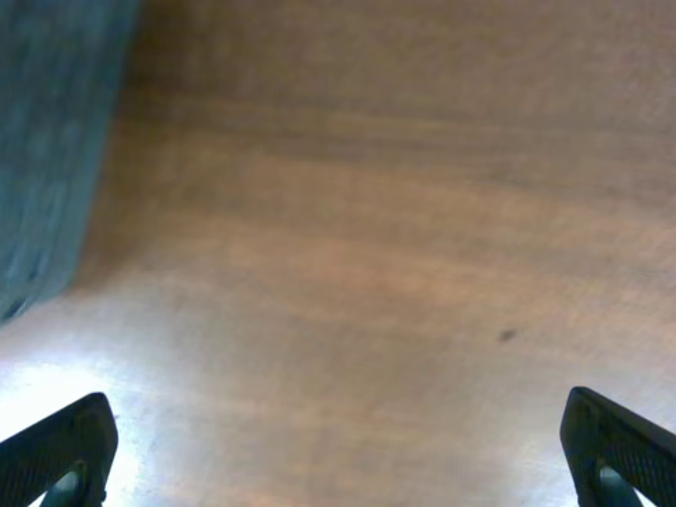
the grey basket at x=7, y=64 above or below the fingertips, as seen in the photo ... above
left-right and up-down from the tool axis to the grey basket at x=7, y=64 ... 15.4 cm to the left and 5.9 cm up
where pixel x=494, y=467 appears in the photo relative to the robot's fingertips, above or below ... below
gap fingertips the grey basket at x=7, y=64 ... 22.6 cm
